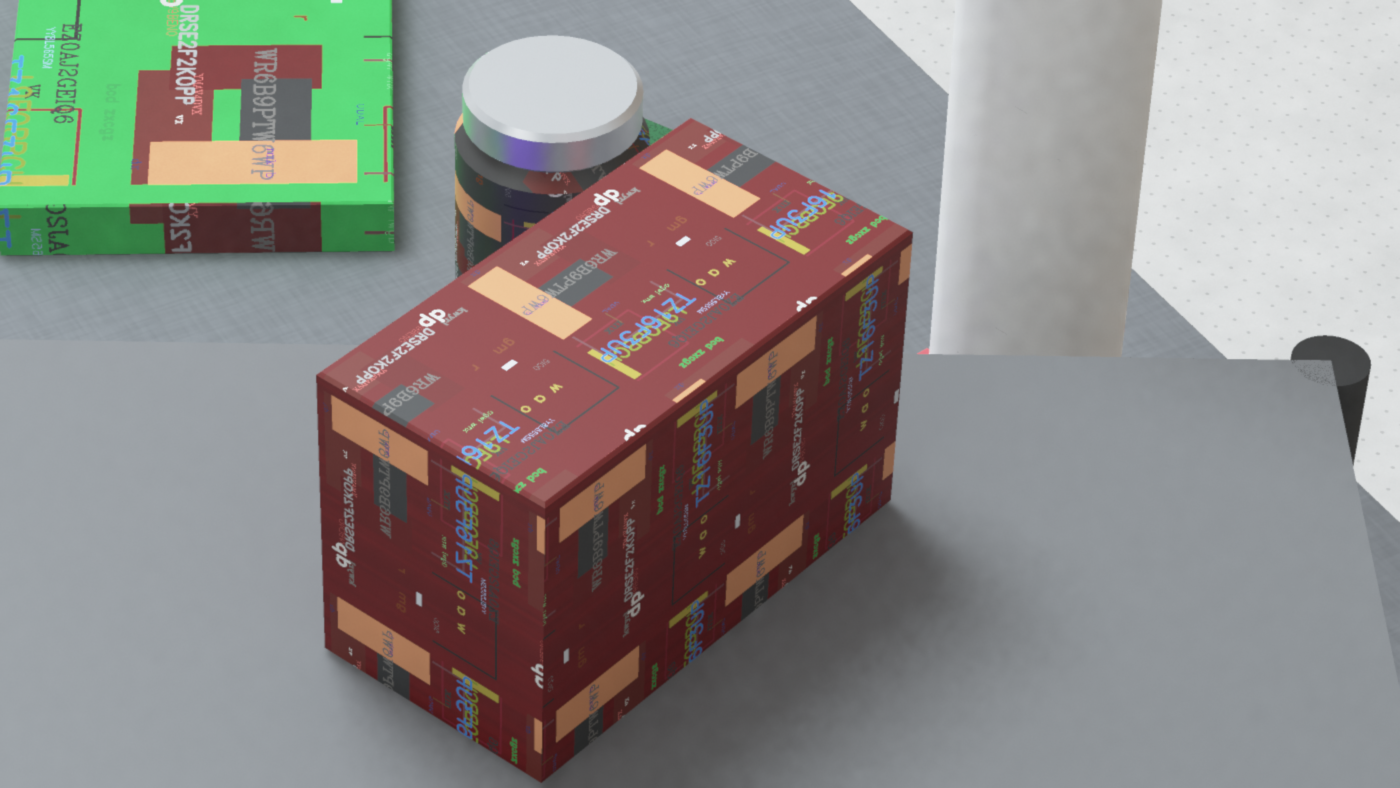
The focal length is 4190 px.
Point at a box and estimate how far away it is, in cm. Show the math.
Pixel: (610, 443)
Edge pixels: (335, 654), (878, 214)
Apparent size = √((878 − 335)² + (654 − 214)²) = 699 px
Real size ≈ 15.0 cm
Depth = focal length × real size ÷ apparent size = 4190 × 15.0 ÷ 699 = 89.9 cm
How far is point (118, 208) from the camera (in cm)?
144.0
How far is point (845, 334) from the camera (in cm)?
89.6
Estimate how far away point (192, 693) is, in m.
0.894
